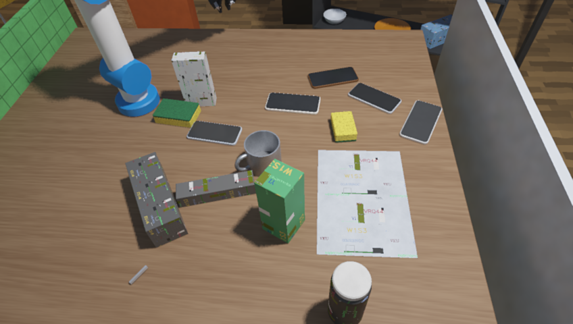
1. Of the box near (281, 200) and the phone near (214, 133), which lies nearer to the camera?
The box
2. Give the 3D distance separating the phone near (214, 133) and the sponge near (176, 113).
Approximately 5.1 inches
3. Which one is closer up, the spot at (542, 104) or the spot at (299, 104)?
The spot at (299, 104)
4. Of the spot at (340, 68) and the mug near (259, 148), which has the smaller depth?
The mug near (259, 148)
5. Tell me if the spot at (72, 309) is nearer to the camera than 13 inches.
No
